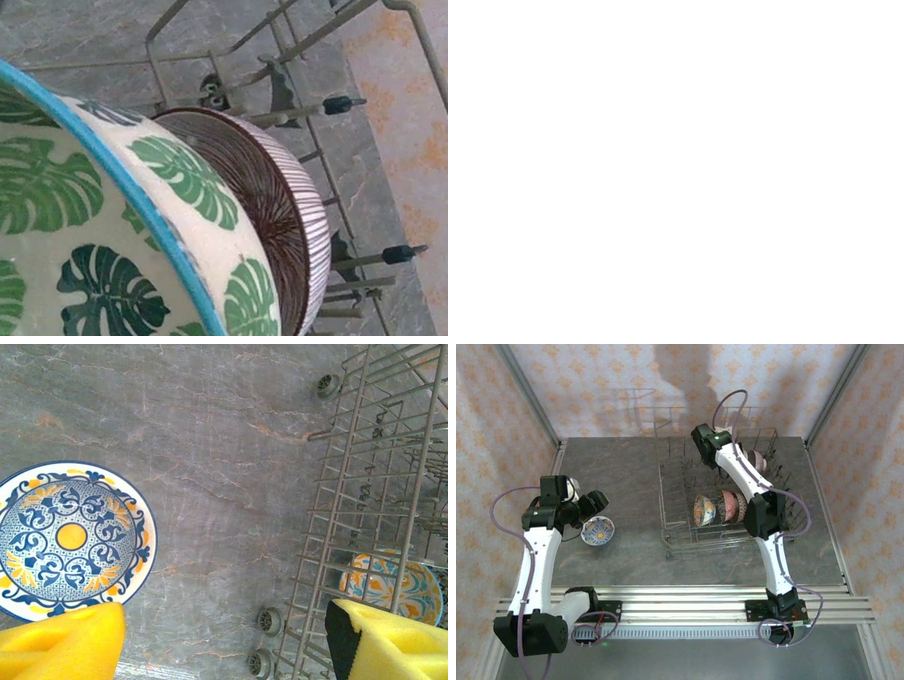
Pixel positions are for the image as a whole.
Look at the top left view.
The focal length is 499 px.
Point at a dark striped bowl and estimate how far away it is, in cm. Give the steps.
Position in the image: (272, 201)
Opposite edges: (211, 109), (318, 309)
Apparent span = √((318 - 211)² + (309 - 109)²) = 227 px
Real span ≈ 8.3 cm
Depth = focal length × real span / apparent span = 499 × 8.3 / 227 = 18.2 cm
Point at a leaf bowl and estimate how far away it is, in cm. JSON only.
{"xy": [36, 271], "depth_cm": 15.0}
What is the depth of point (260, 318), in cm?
8.6
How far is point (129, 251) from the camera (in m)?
0.14
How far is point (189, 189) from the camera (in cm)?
8.1
